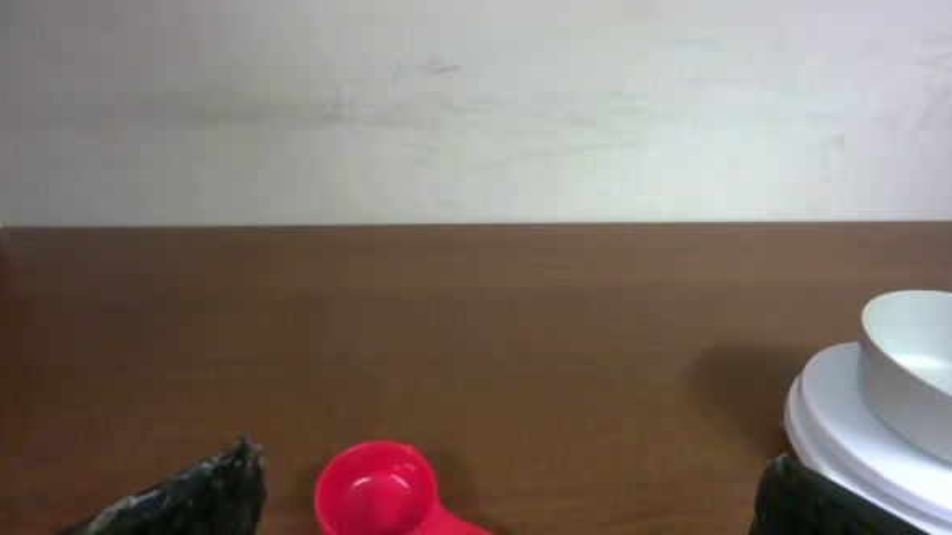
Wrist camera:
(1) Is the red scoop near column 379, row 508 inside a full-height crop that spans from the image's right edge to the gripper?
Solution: no
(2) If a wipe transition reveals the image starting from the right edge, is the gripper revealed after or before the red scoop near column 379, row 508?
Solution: before
